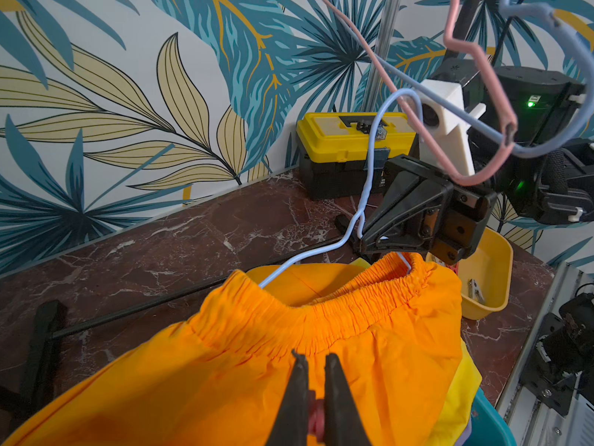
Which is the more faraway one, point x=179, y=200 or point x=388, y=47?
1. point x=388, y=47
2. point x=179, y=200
1. point x=388, y=47

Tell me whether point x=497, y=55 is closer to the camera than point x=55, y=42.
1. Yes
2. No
2. No

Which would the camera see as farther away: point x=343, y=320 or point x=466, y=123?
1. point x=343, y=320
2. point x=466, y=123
1. point x=343, y=320

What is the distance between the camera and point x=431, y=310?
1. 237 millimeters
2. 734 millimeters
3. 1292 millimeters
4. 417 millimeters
1. 237 millimeters

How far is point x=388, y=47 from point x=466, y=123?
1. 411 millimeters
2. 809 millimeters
2. 809 millimeters

